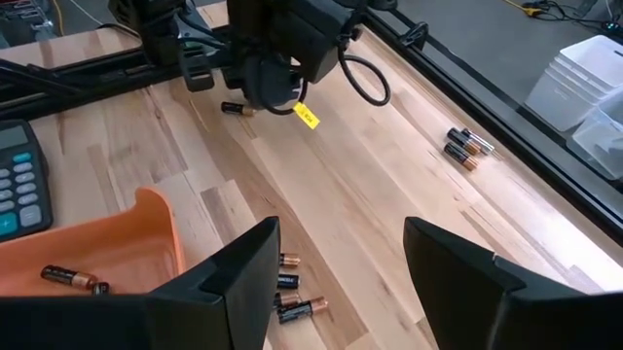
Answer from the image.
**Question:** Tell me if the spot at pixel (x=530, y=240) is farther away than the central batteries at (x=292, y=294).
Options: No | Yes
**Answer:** Yes

